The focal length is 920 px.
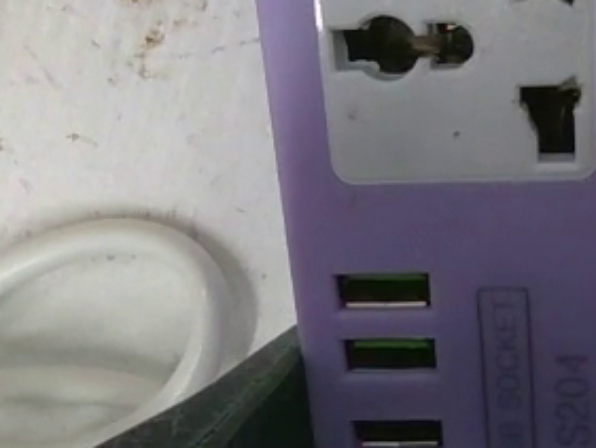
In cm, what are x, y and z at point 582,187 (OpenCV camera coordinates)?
(3.6, -0.5, 11.2)

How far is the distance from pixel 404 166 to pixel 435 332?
0.023 m

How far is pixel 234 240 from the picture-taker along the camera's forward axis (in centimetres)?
17.6

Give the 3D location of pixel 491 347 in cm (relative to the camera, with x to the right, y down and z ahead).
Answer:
(2.6, 1.7, 12.2)

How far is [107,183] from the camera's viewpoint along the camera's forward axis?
182 mm

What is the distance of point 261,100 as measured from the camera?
6.45 inches

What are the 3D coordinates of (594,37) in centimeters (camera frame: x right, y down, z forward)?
(3.5, -2.3, 10.6)

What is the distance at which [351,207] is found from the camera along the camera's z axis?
4.84 inches

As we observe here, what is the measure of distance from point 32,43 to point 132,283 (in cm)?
4.7

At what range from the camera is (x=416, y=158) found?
0.387 feet

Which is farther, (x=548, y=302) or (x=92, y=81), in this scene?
(x=92, y=81)

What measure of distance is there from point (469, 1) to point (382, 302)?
0.042 m

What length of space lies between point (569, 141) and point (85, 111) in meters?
0.098

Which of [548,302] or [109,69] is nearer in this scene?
[548,302]

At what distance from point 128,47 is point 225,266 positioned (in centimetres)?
4.2

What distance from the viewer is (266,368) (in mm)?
124

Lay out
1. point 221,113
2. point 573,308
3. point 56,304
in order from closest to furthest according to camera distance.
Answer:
point 573,308 → point 221,113 → point 56,304

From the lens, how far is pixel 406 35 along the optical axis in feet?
0.373

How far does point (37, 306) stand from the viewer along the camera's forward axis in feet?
0.651

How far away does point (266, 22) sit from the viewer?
12.0 cm

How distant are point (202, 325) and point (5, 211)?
4.6cm

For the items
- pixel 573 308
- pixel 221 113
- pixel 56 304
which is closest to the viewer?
pixel 573 308

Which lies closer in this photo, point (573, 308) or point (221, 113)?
point (573, 308)
